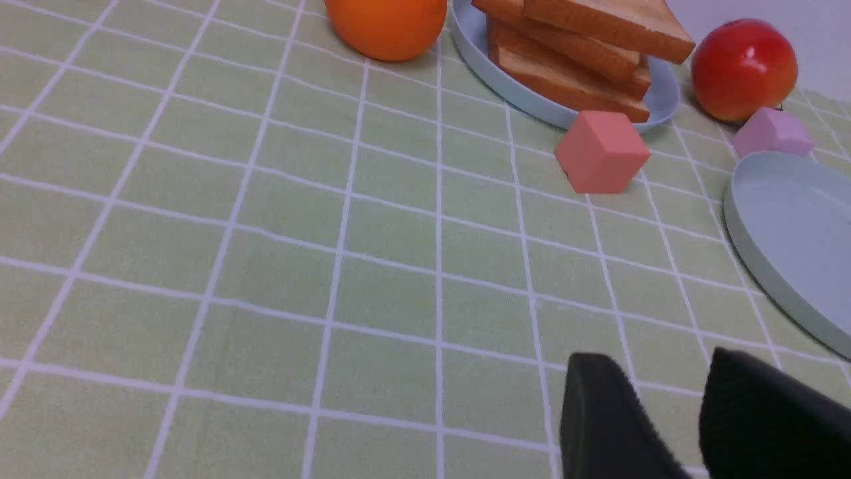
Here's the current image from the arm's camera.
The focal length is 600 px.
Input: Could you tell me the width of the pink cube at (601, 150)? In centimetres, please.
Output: 4.7 centimetres
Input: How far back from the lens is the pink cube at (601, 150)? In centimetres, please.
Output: 33.9 centimetres
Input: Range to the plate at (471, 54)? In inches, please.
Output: 15.7 inches
